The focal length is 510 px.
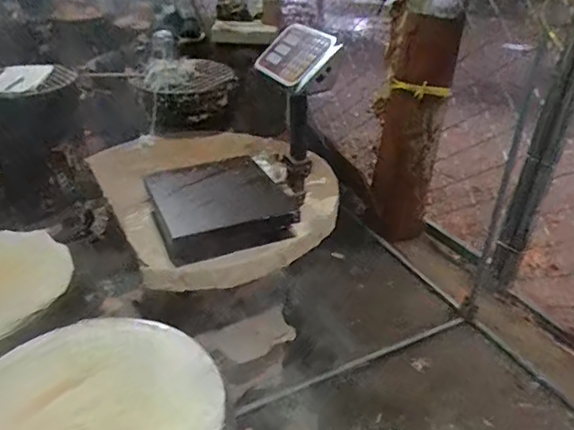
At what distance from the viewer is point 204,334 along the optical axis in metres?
1.610

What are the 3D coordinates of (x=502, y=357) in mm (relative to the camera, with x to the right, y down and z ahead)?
(838, 555, 1998)

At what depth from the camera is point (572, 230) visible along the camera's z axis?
227.3 centimetres

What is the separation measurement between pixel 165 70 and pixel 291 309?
1.132 meters

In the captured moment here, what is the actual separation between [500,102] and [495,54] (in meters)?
0.236

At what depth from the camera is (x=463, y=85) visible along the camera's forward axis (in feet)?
8.690

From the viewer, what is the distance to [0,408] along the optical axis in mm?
731

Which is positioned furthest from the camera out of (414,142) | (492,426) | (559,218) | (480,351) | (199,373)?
(414,142)

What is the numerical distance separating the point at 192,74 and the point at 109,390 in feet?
5.755

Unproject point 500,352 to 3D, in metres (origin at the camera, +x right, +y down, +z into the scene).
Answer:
(0.840, 0.539, 2.018)

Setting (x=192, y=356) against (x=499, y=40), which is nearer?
(x=192, y=356)

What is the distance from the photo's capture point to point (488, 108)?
257.6cm

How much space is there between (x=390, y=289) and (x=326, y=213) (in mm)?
1023

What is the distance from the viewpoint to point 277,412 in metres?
1.756

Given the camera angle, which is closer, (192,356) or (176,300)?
(192,356)

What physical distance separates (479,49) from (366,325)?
58.83 inches

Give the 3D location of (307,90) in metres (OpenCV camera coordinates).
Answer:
(0.048, -0.294, 1.214)

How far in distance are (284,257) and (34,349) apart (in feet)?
2.082

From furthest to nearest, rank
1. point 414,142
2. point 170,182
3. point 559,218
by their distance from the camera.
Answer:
1. point 414,142
2. point 559,218
3. point 170,182

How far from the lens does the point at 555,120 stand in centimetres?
211.4

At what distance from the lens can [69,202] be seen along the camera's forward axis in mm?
2306

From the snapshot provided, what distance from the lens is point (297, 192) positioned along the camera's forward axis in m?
1.393

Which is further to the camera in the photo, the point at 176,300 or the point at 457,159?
the point at 457,159
